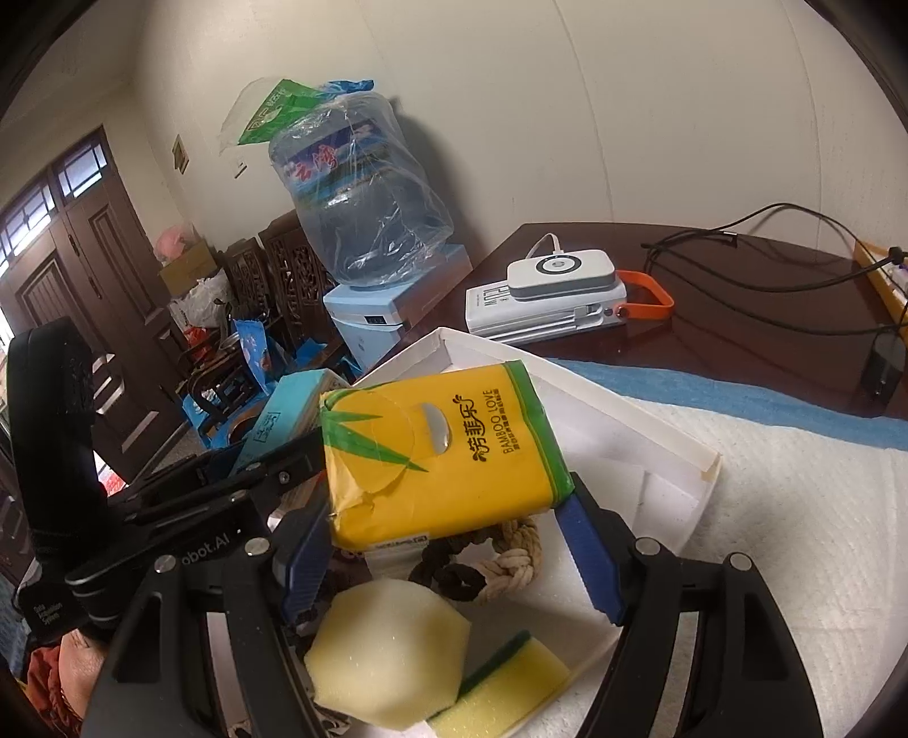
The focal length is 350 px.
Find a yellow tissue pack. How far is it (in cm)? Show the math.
Position in the image: (455, 452)
Endpoints: (327, 473), (554, 436)
Size in the image = sqrt((554 - 327)^2 + (473 - 436)^2) = 230 px
Physical size: about 7.1 cm
Distance = focal length * physical size / size in the image = 350 * 7.1 / 230 = 10.8 cm
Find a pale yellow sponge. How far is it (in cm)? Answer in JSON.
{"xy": [386, 654], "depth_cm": 8.6}
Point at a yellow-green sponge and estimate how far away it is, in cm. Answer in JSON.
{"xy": [525, 672], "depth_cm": 9.6}
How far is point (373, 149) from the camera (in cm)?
50.2
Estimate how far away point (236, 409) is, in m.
1.200
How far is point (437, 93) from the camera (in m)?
0.512
